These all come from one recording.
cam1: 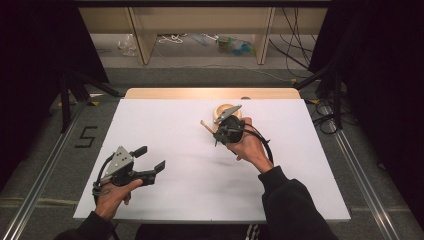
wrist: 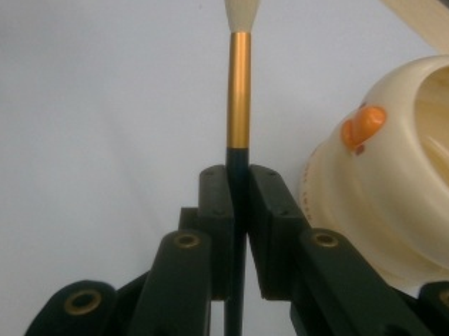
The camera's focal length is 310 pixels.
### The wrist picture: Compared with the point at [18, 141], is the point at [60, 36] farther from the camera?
yes

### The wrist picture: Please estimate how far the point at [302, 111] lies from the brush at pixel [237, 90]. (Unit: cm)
~16.9 centimetres

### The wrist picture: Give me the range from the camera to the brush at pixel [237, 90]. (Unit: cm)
~8.7 centimetres

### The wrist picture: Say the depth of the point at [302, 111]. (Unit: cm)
~24.4 centimetres

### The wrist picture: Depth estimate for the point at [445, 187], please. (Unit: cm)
~11.7 centimetres

